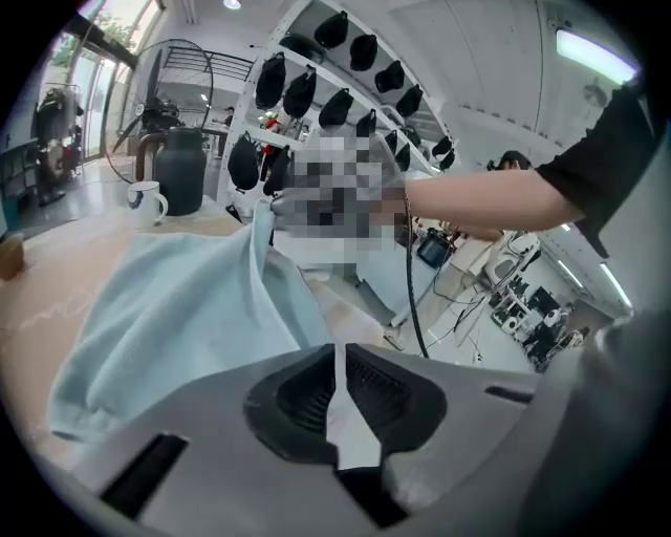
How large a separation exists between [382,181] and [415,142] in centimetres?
168.1

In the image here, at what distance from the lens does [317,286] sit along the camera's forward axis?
313 mm

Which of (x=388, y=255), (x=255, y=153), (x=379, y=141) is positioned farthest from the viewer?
(x=388, y=255)

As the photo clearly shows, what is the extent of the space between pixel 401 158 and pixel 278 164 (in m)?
0.919

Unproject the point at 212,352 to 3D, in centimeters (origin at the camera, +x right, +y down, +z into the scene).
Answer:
(-14.4, 10.2, 14.2)

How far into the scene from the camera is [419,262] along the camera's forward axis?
1.204 m

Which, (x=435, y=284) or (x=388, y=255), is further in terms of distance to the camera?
(x=388, y=255)

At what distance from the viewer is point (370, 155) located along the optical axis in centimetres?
16.6

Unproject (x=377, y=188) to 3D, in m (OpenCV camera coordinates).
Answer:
(0.053, -0.100, 0.191)

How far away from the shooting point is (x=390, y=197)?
21.0 cm

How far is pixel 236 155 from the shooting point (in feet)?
1.785

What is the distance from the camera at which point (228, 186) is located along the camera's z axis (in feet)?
2.158

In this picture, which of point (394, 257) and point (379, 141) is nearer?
point (379, 141)

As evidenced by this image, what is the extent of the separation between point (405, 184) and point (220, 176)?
0.843m

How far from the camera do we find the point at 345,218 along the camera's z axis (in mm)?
227

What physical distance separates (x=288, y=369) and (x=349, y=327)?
0.681 feet

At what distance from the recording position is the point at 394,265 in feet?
4.237

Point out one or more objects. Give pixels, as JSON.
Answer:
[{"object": "towel", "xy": [178, 315]}]
